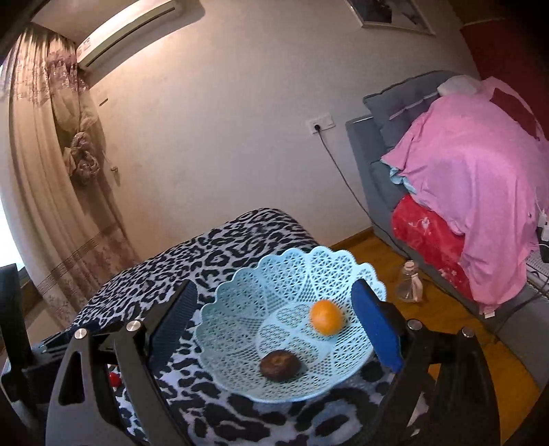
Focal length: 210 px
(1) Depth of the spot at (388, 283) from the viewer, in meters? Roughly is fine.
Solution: Around 1.05 m.
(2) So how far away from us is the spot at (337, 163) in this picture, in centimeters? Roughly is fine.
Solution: 132 cm from the camera.
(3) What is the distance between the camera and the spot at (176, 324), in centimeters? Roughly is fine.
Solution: It's roughly 8 cm from the lens.
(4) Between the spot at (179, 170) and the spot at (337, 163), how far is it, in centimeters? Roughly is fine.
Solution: It comes to 103 cm.
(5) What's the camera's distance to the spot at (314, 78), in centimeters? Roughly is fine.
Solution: The camera is 113 cm from the spot at (314, 78).
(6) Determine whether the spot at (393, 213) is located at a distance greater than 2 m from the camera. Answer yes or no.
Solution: no
